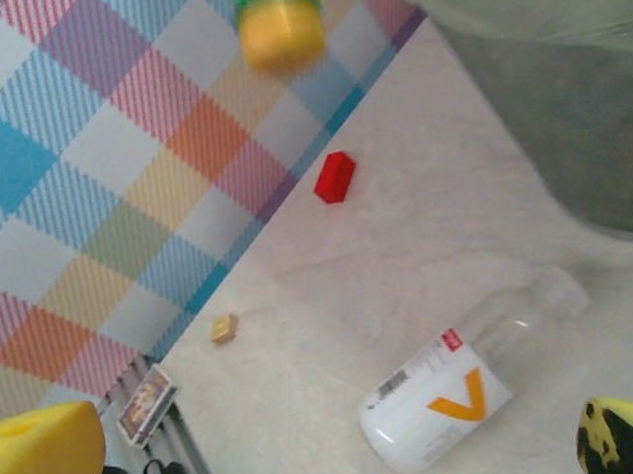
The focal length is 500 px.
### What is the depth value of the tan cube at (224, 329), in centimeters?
Close to 61.4 cm.

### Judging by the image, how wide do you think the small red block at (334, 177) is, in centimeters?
Approximately 4.0 cm.

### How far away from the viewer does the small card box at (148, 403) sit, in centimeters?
The depth is 62.3 cm.

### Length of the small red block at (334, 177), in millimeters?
close to 67 mm

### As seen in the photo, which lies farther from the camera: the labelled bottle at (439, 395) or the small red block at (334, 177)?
Looks like the small red block.

